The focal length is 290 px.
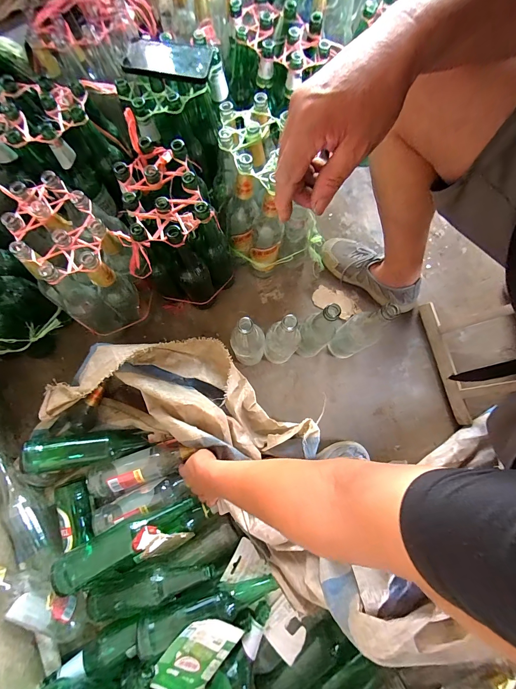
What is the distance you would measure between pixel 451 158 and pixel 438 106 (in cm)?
6.8

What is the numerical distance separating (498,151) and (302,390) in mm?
532

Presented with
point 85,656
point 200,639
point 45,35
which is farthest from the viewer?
point 45,35

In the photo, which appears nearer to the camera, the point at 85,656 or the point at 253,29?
the point at 85,656

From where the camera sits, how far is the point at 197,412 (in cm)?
58.7

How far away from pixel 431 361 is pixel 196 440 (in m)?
0.623

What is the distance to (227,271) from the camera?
0.720 metres

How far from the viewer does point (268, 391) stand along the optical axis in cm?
72.4

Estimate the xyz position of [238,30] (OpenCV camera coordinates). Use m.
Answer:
(-0.045, -0.667, 0.654)

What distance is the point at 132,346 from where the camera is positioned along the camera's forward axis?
586mm

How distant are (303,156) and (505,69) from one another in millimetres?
259

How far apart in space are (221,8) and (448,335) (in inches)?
40.72

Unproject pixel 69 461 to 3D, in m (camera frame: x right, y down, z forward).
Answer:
(-0.395, 0.249, 0.579)

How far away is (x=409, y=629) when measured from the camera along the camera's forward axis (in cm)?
37.7

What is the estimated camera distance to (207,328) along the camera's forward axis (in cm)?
75.0

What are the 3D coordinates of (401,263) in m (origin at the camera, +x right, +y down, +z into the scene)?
(0.308, -0.169, 0.645)

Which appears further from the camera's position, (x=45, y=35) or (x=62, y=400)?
(x=45, y=35)

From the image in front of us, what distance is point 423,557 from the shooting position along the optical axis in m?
0.187

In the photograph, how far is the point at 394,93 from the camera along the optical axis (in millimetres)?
244

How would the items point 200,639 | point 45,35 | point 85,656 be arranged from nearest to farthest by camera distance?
point 200,639 → point 85,656 → point 45,35

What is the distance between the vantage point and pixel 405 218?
49.6cm

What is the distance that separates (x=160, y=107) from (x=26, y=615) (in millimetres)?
1024

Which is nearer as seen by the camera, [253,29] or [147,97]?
[147,97]
